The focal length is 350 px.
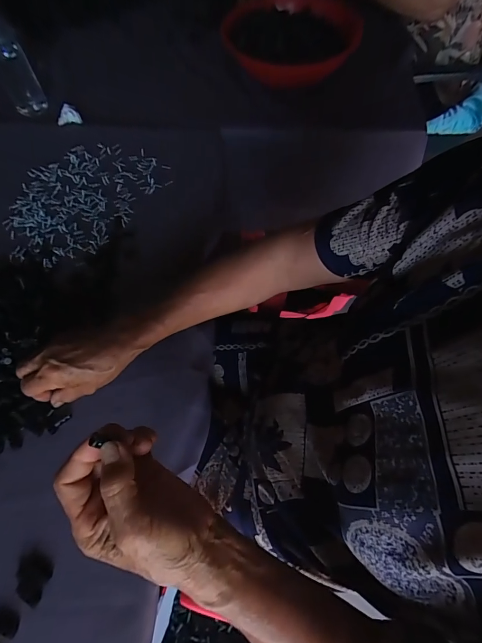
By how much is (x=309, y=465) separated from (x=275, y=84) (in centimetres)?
65.8

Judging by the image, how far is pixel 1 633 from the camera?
0.31 meters

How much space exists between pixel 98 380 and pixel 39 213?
320 mm

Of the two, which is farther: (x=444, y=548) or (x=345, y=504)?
(x=345, y=504)

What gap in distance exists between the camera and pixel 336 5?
0.64 metres

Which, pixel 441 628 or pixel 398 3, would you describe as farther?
pixel 398 3

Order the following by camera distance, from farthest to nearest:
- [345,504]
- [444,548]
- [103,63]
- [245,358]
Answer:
1. [103,63]
2. [245,358]
3. [345,504]
4. [444,548]

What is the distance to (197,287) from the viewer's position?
388 millimetres

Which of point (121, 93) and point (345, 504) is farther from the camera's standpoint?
point (121, 93)

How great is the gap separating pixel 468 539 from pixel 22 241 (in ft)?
1.96

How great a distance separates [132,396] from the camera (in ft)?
1.34

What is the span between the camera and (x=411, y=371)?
259mm

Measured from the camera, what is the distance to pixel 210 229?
1.827ft

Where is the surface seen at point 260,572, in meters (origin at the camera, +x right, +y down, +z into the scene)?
(0.014, 0.182, 0.251)

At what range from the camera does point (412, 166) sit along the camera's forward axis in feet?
2.17

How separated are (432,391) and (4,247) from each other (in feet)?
1.86

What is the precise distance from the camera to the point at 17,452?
379 mm

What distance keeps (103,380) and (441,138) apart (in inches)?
37.83

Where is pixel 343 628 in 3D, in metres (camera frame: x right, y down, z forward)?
(0.080, 0.239, 0.267)

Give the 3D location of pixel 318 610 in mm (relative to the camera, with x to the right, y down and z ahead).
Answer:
(60, 222, 264)

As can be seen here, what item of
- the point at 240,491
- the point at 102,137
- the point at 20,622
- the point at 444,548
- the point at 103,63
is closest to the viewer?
the point at 444,548

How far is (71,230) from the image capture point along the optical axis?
0.52 meters

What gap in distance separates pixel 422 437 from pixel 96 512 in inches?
8.77
